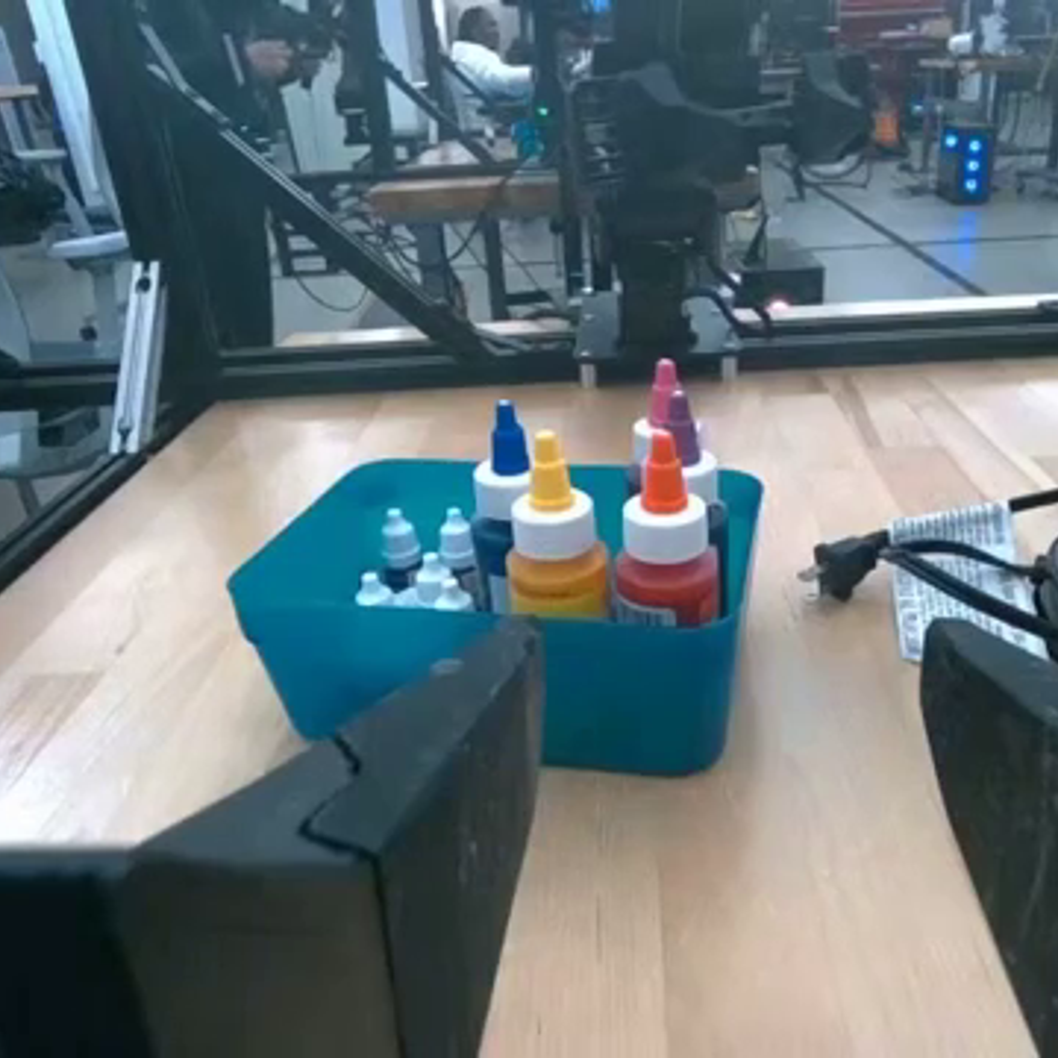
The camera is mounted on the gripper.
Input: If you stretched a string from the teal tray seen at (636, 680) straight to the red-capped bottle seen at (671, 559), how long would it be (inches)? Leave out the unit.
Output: 1.6
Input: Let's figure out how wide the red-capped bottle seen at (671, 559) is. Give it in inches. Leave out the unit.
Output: 1.0
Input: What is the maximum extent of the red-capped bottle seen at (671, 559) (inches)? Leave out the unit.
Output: 2.4
